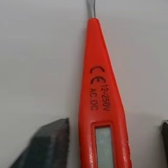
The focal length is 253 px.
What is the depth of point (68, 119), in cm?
9.9
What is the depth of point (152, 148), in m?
0.096
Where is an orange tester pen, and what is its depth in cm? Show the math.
Pixel: (105, 152)
Endpoints: (78, 135), (126, 132)
Apparent span = √((126 - 78)² + (135 - 132)²) = 48 px
Real span ≈ 1.8 cm
Depth = focal length × real span / apparent span = 253 × 1.8 / 48 = 9.5 cm
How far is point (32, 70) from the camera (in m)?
0.107
